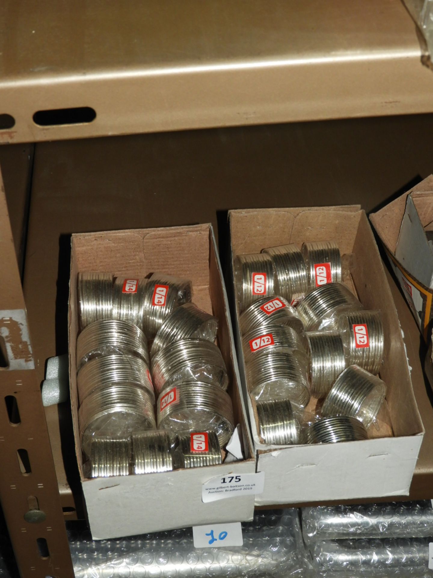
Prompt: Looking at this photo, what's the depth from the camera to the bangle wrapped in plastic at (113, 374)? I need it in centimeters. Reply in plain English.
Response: The range from the camera to the bangle wrapped in plastic at (113, 374) is 99.0 cm.

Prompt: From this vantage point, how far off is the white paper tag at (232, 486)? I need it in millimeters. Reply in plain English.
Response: From the viewpoint of this photo, the white paper tag at (232, 486) is 876 mm away.

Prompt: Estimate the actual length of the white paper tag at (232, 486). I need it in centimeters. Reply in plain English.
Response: The span of the white paper tag at (232, 486) along its longest direction is 5.8 cm.

